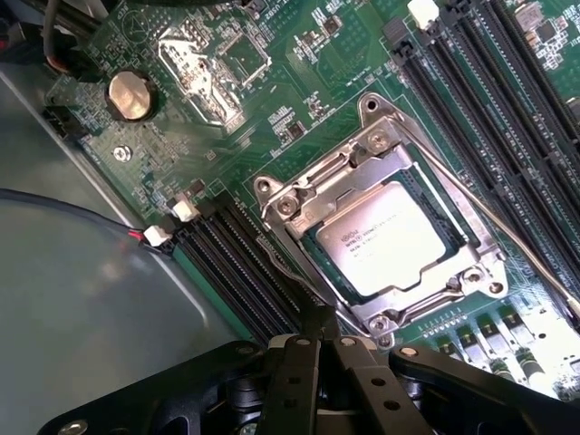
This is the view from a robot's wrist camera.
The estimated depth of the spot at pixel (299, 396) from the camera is 8cm.
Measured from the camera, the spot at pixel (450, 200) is 14cm away.
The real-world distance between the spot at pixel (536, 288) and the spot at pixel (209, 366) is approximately 14cm.
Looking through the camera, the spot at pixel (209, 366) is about 9cm away.
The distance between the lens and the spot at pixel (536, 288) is 15cm.
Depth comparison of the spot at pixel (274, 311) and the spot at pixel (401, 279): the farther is the spot at pixel (274, 311).
